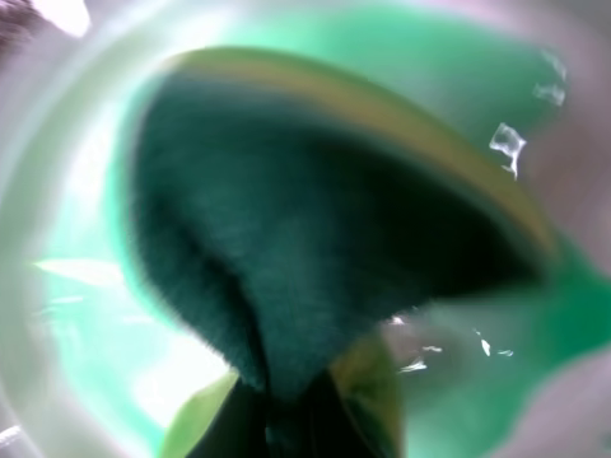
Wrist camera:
which of pixel (345, 417) and pixel (430, 131) does the camera see from farther away
Answer in a sentence.
Answer: The farther one is pixel (430, 131).
Compute the depth of pixel (488, 60) in camera coordinates. In millimeters, please. Roughly is fine. Tell me briefly.
Answer: Approximately 89 millimetres.
What's the distance to pixel (606, 99) from the camera position? In millimeters, please. Roughly is fine. Tell me briefly.
Answer: About 99 millimetres from the camera.
How far away from the viewer does pixel (84, 208) sit? In millimeters, please. Roughly is fine. Tell me briefly.
Answer: Estimated at 95 millimetres.
Find the distance between pixel (171, 368) and the camera. In millimeters, please. Roughly is fine. Tell me briefly.
Answer: Roughly 111 millimetres from the viewpoint.
How much distance separates the camera from pixel (476, 302)? In millimeters, please. Roughly is fine. Tell me briefly.
Answer: Looks like 114 millimetres.
